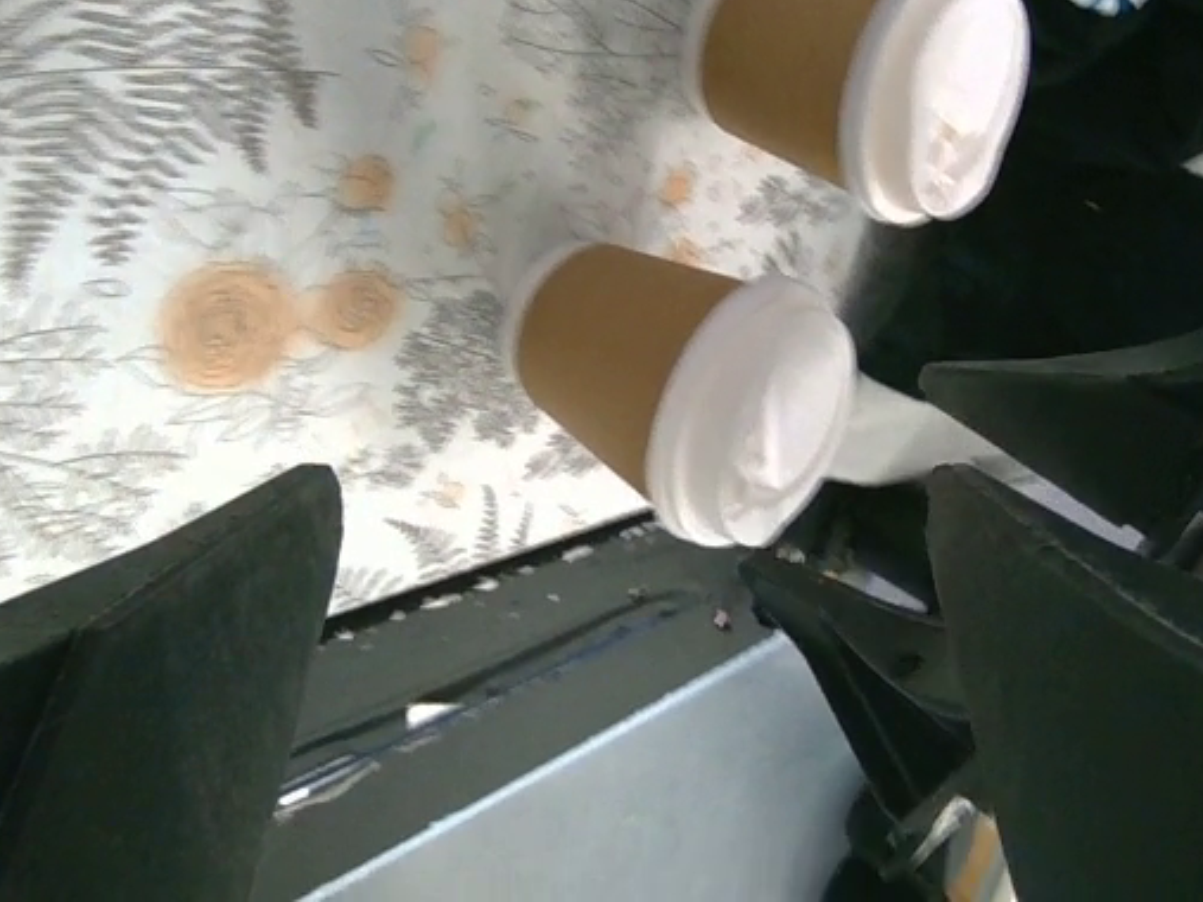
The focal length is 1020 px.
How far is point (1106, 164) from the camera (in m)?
0.47
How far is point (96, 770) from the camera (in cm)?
8.2
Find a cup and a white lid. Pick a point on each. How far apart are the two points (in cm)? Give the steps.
Cup: pixel (853, 58), depth ≈ 31.2 cm
White lid: pixel (755, 397), depth ≈ 31.2 cm
Gap in the image plane ≈ 10.8 cm
Depth gap = 31.2 - 31.2 = 0.0 cm
Distance = √(gap in the image plane² + depth gap²) = √(10.8² + 0.0²) = 10.8 cm
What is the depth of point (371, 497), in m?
0.35
